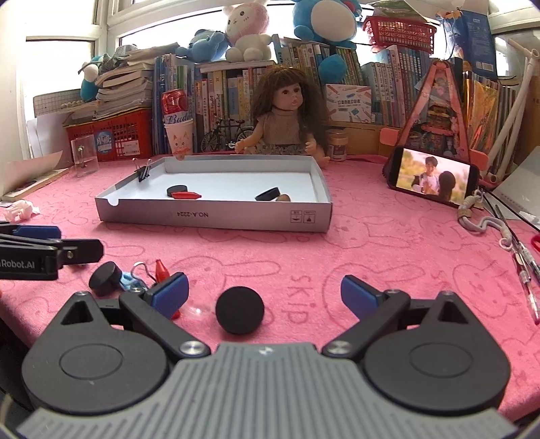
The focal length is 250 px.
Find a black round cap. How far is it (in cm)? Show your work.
Position in the image: (239, 307)
Endpoints: (215, 310), (264, 310)
Apparent size = 264 − 215 = 49 px
Real size ≈ 3.2 cm
Distance = focal length × real size ÷ apparent size = 250 × 3.2 ÷ 49 = 16.3 cm
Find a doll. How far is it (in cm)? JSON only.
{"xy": [287, 108], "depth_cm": 51.6}
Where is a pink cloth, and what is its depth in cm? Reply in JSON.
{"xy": [388, 238], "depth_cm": 25.9}
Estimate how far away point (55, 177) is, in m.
0.53
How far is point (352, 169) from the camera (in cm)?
51.8
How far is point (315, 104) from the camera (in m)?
0.52
